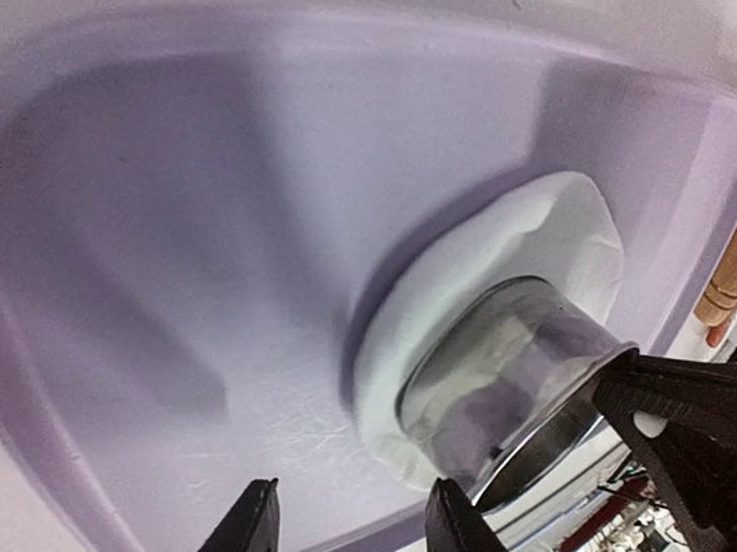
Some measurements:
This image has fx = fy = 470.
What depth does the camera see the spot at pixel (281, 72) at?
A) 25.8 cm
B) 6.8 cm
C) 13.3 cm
B
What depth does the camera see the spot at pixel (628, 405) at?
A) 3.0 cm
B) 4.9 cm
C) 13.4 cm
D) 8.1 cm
C
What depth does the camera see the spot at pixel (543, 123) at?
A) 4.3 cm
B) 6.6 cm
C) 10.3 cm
C
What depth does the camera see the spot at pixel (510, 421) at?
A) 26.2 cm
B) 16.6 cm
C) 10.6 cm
C
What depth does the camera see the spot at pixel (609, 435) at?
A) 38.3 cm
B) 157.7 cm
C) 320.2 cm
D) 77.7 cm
A
